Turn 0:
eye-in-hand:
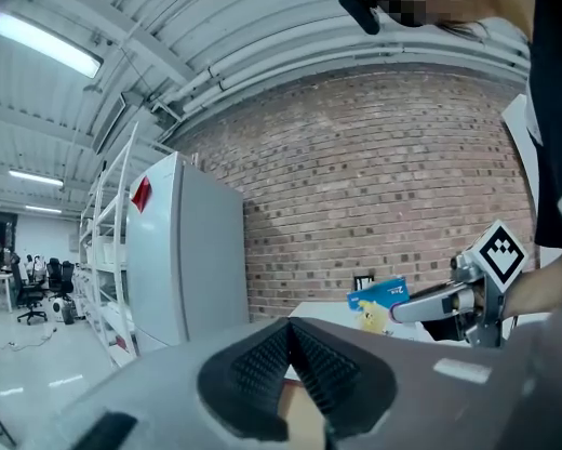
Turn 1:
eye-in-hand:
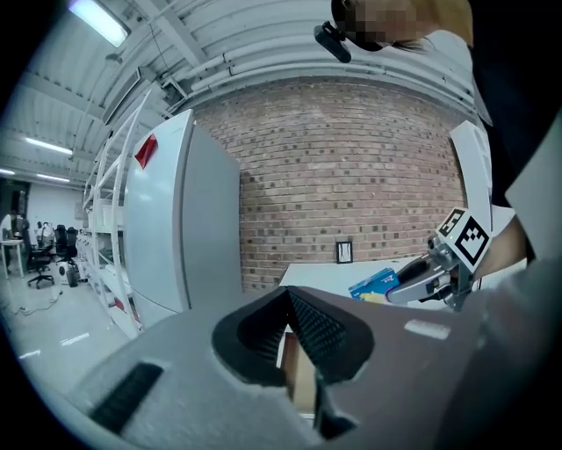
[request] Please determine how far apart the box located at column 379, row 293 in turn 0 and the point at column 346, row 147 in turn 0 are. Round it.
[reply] ~40 inches
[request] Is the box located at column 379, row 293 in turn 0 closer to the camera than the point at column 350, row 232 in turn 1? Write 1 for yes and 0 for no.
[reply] 1
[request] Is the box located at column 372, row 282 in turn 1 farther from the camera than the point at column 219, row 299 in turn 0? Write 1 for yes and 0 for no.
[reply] 0
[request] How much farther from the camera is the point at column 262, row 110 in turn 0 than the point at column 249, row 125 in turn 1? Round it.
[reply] 11 inches
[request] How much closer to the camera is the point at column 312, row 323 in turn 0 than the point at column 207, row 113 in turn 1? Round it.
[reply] 40 inches
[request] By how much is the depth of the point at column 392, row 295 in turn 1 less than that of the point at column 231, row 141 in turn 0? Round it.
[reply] 47 inches
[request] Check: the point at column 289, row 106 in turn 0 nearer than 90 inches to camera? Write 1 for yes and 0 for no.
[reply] 1
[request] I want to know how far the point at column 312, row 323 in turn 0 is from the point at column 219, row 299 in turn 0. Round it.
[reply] ~33 inches
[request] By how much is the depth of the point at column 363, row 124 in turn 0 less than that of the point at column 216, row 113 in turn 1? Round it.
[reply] 6 inches
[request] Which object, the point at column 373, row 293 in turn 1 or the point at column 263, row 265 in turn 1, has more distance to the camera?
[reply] the point at column 263, row 265 in turn 1
